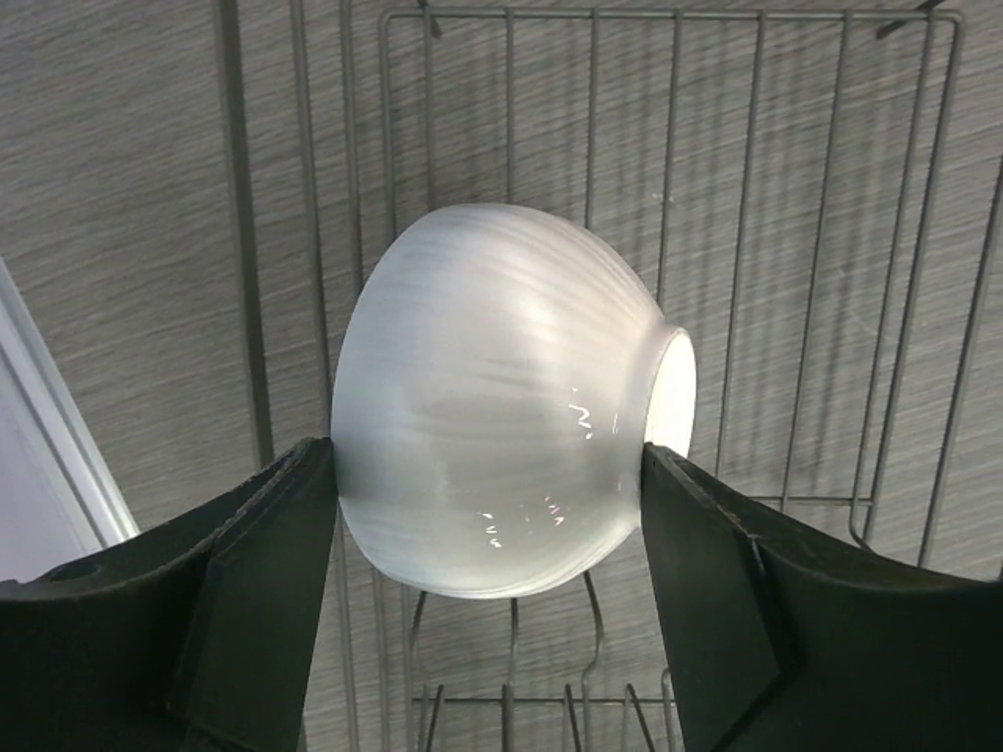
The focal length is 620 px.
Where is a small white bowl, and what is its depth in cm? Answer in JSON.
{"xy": [513, 367], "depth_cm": 13.4}
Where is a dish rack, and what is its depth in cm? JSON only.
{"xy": [416, 113], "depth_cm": 24.7}
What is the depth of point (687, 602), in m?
0.111
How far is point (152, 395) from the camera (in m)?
0.279
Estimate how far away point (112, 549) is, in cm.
8.3
